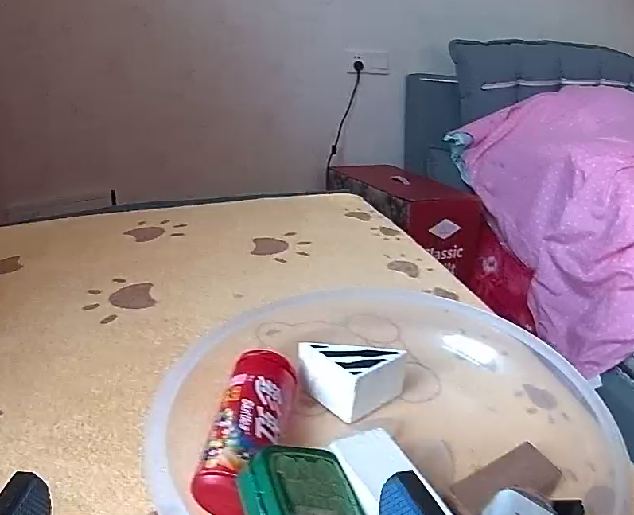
1. From this vantage point, how far off is the spot at pixel [488, 290]?
1.43 m
2. Depth reading at the spot at pixel [13, 218]?
1.50 m
3. distance camera the spot at pixel [197, 133]
1.63 m
4. Is it the spot at pixel [394, 165] or the spot at pixel [224, 360] that's closer to the camera?
the spot at pixel [224, 360]
5. Depth ordering question: the spot at pixel [220, 425] in front of the spot at pixel [109, 415] relative to the camera? True or false?
true
